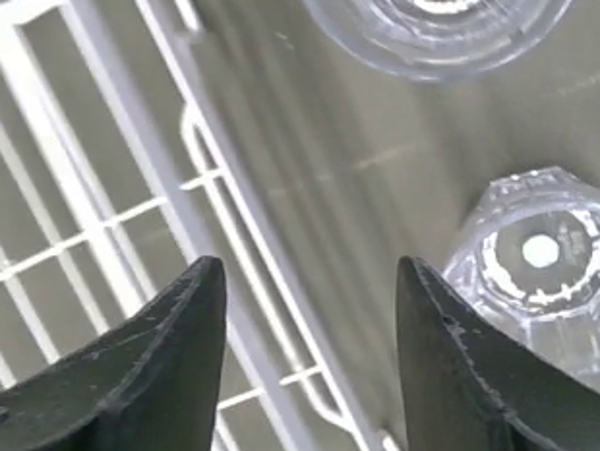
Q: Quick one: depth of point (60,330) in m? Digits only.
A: 0.366
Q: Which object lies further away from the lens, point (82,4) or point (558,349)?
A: point (558,349)
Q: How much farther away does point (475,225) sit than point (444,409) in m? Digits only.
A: 0.219
